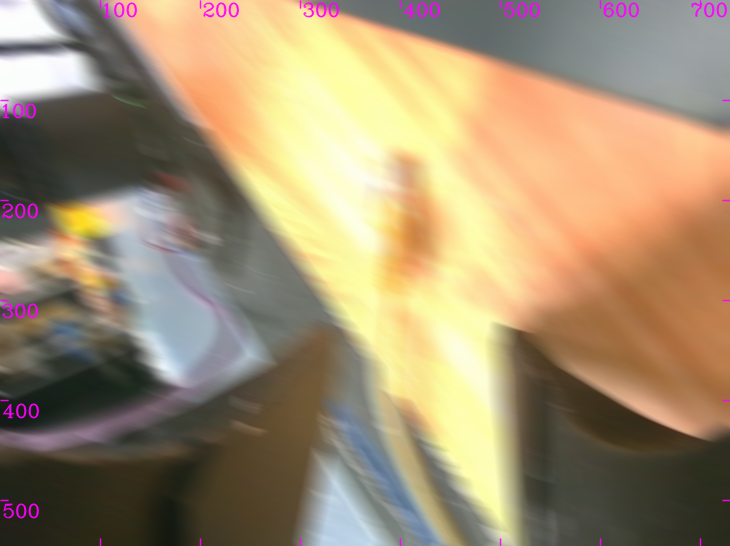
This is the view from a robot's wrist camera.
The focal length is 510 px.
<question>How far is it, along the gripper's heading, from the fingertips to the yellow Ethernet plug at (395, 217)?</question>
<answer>about 40 mm</answer>
